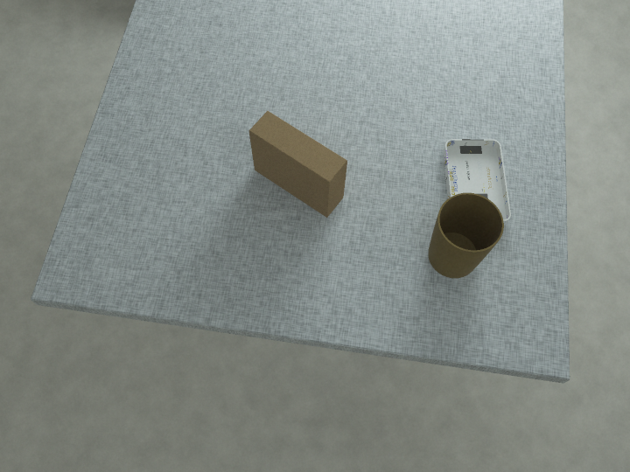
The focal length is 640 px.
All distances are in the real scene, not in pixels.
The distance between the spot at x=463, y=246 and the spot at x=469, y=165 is 16.0 cm.
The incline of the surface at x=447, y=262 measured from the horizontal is 86°.
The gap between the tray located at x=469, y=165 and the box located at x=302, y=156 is 17.9 cm.
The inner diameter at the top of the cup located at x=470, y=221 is 9.1 cm.
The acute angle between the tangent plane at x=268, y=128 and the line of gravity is 90°.
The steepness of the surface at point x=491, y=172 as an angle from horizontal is 0°.
